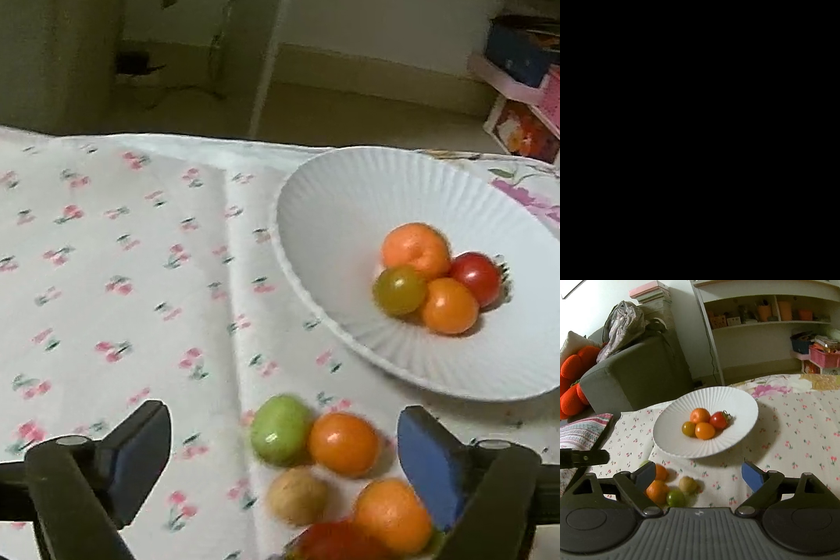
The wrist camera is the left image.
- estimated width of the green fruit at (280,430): 26mm.
